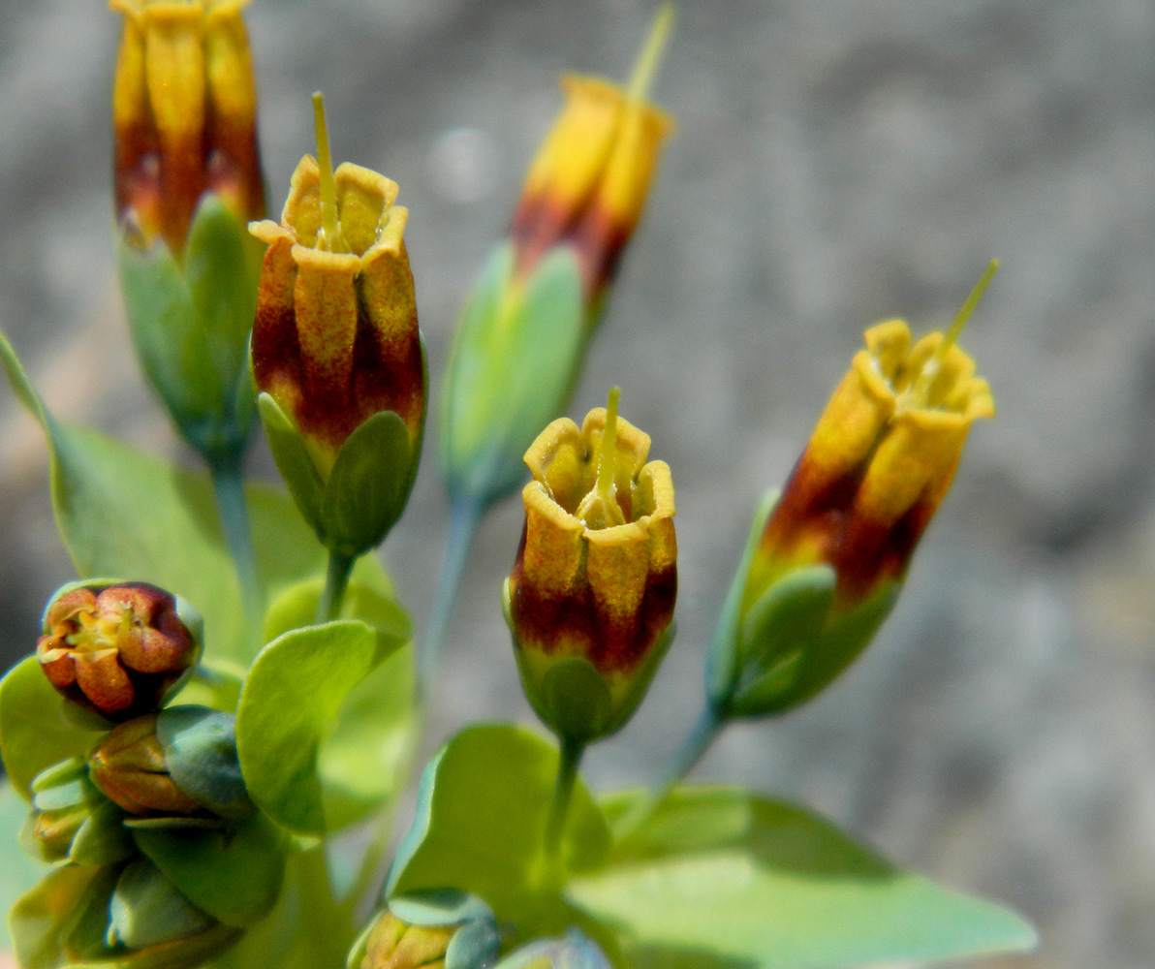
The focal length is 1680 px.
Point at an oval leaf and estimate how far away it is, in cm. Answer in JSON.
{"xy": [311, 730], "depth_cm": 5.5}
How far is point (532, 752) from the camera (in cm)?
6.0
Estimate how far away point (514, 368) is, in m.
0.068
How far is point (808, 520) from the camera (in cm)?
5.7
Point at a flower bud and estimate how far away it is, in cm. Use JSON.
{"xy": [548, 277], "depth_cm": 6.9}
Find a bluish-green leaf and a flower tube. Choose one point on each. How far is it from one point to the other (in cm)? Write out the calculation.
Bluish-green leaf: at (510, 371), depth ≈ 6.8 cm
Flower tube: at (848, 519), depth ≈ 5.6 cm
Offset in the image plane ≈ 1.3 cm
Depth offset = 6.8 - 5.6 = 1.2 cm
Straight-line distance = √(offset in the image plane² + depth offset²) = √(1.3² + 1.2²) = 1.8 cm
